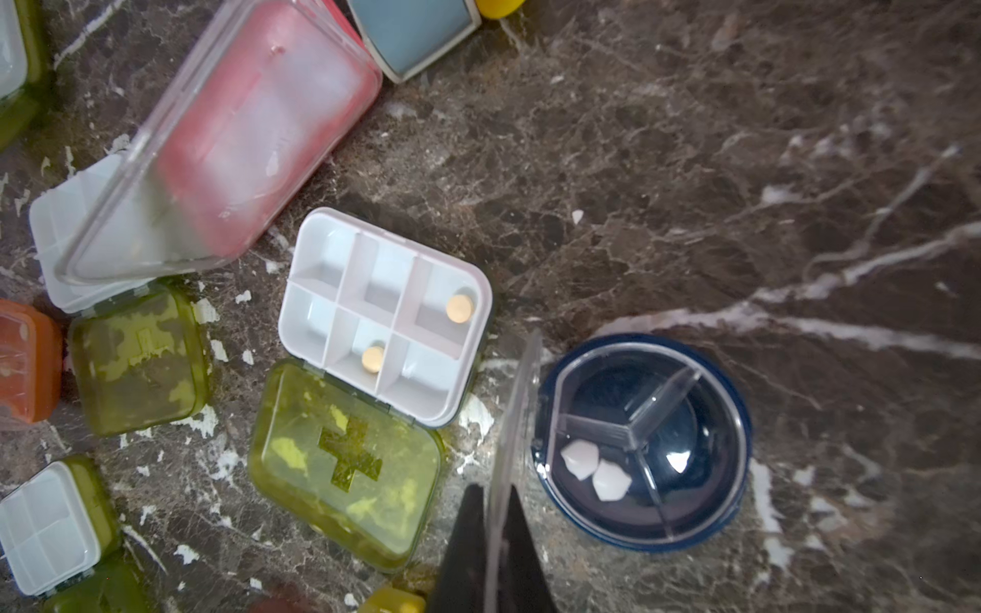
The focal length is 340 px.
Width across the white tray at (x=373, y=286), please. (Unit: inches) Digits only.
3.5
